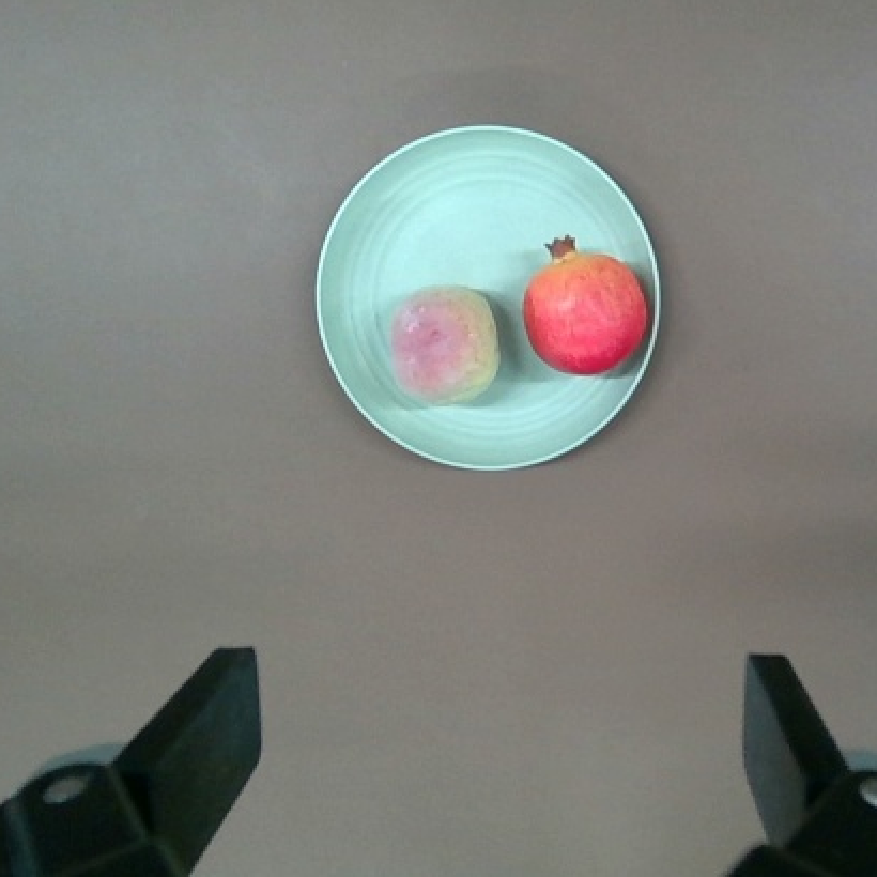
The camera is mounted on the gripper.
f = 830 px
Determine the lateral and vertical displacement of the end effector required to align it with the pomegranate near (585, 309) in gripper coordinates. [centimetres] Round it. right 3, then up 6
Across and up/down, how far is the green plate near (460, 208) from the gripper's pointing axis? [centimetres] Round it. left 5, then up 12
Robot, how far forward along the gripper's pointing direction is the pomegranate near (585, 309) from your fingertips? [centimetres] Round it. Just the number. 34
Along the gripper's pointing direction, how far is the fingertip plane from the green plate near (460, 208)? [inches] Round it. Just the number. 16
